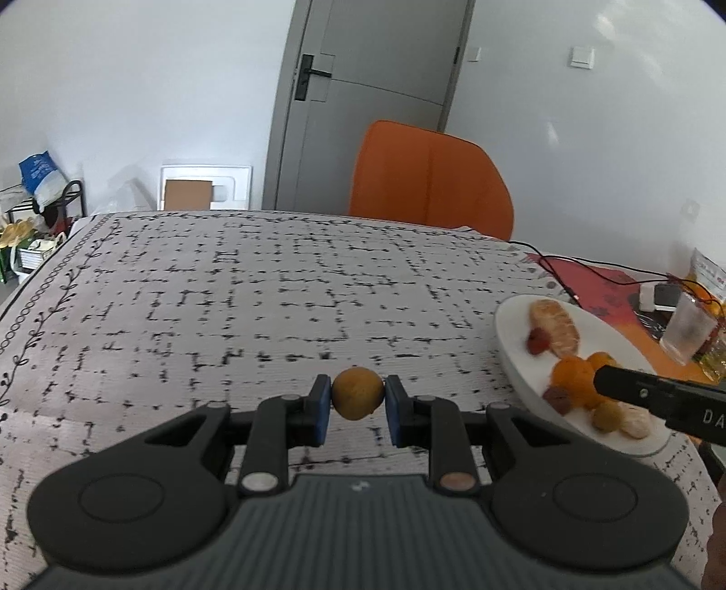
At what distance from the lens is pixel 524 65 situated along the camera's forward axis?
993 mm

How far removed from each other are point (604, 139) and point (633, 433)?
3.190 feet

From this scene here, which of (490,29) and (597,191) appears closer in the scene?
(597,191)

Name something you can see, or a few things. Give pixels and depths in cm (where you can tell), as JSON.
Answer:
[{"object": "patterned tablecloth", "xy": [227, 308], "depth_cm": 25.9}, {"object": "clear plastic cup", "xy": [687, 330]}, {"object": "orange chair", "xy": [431, 177], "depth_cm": 79.5}, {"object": "small yellow-orange fruit", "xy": [358, 394], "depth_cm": 13.4}, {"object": "white plate", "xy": [513, 355]}]

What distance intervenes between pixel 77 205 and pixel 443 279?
1.837m

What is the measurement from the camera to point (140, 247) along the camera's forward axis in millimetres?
318

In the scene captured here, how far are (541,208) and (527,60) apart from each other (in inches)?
25.52

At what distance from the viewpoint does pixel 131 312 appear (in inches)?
8.97

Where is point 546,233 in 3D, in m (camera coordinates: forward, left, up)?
(1.034, -0.650, 0.242)

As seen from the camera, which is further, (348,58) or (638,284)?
(348,58)

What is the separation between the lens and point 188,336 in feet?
0.731

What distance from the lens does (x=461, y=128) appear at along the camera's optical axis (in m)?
1.470

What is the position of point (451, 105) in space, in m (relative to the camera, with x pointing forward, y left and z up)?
(1.521, -0.486, 1.040)

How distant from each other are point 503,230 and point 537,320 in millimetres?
585

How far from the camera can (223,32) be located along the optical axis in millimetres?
1066

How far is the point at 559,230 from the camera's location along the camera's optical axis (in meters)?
0.974

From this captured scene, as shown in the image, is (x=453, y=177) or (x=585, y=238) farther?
(x=585, y=238)

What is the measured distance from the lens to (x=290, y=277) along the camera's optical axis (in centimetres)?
32.0
